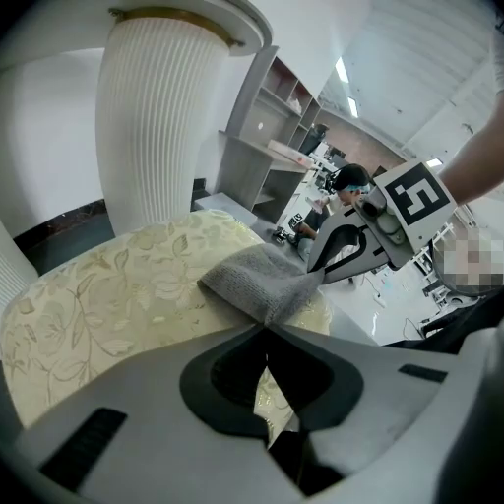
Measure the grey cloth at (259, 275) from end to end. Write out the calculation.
True span ≈ 9.0 cm
Endpoints: (229, 256), (304, 304)
Apparent span = √((304 - 229)² + (304 - 256)²) = 89 px
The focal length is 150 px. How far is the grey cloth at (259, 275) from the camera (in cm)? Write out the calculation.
Depth = focal length · true span / apparent span = 150 · 9.0 / 89 = 15.2 cm
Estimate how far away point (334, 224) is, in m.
0.192
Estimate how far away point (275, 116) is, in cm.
97.9
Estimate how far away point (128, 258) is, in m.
0.112
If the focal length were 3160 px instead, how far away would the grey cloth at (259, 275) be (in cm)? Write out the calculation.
Depth = focal length · true span / apparent span = 3160 · 9.0 / 89 = 319.6 cm
